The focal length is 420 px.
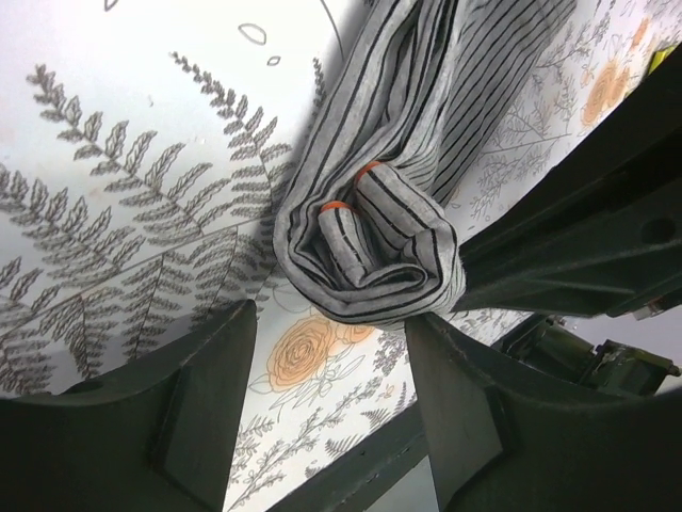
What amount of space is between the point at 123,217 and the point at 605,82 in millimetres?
344

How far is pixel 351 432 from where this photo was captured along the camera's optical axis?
0.884 feet

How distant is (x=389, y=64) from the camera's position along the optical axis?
135 millimetres

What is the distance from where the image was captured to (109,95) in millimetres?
91

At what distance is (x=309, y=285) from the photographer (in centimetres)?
13.5

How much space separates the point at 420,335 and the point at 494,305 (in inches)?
2.26

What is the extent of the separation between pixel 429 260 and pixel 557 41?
18.1cm

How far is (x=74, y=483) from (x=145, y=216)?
0.071 meters

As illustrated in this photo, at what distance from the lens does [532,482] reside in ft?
0.199

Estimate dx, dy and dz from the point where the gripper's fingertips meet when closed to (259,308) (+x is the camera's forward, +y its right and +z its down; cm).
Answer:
(0.7, -2.6, 0.0)

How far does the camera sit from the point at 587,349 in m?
0.481

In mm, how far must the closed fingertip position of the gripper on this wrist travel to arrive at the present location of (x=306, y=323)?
35

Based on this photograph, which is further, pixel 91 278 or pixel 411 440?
pixel 411 440

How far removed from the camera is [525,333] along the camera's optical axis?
0.480 metres

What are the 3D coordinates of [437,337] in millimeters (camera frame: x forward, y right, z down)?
(107, 27, 20)

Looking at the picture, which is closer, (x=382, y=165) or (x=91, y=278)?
(x=91, y=278)

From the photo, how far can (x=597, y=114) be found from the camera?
12.66 inches

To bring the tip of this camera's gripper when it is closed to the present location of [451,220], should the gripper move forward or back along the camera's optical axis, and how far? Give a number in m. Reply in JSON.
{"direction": "forward", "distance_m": 0.082}

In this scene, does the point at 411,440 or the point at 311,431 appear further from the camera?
the point at 411,440

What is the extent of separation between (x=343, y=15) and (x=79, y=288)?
106 mm

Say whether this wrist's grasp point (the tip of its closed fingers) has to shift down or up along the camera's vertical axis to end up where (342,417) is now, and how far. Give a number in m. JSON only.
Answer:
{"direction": "down", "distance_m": 0.076}

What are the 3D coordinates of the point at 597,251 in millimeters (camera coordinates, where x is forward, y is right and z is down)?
(140, 89, -3)

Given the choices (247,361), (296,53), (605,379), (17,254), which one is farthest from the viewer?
(605,379)

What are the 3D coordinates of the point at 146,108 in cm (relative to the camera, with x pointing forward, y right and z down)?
(9.8, -4.4, -3.6)

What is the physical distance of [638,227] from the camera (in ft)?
0.432

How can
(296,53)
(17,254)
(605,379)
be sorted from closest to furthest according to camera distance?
(17,254)
(296,53)
(605,379)

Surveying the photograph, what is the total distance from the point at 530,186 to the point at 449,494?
249 millimetres
